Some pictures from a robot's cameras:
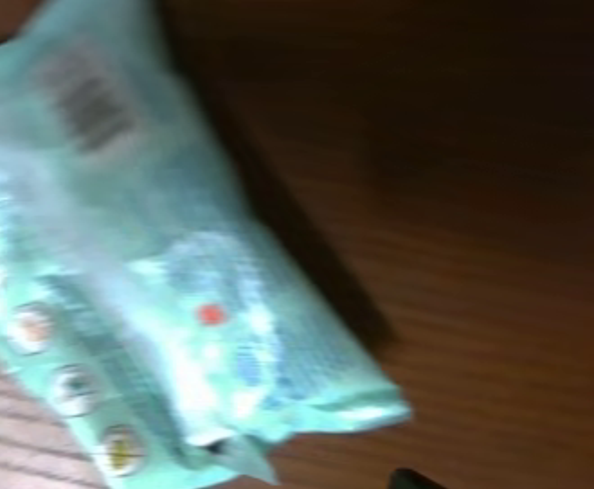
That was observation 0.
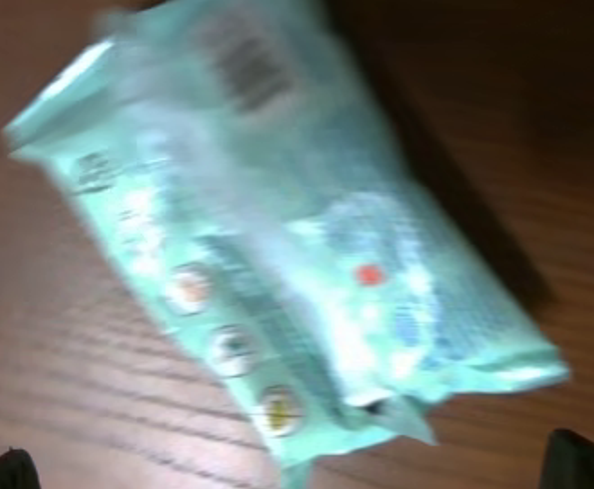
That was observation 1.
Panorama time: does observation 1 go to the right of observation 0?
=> no
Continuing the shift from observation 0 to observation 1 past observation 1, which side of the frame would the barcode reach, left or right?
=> right
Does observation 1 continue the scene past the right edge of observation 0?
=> no
